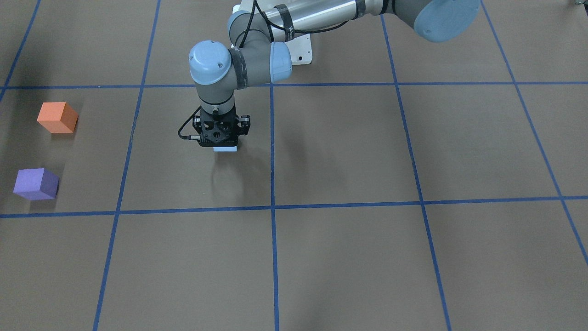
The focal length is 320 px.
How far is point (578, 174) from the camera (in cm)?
92.3
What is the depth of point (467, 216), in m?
0.849
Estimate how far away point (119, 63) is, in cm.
100.6
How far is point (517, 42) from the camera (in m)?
1.123
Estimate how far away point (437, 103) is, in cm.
100.4
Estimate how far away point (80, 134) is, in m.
0.894
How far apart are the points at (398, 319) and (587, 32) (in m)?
1.257
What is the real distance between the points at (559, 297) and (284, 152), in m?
0.779
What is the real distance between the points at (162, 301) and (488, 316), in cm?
76.3
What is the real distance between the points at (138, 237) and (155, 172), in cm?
17.8
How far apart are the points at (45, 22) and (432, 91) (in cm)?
130.3
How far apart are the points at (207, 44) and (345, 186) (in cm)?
49.9
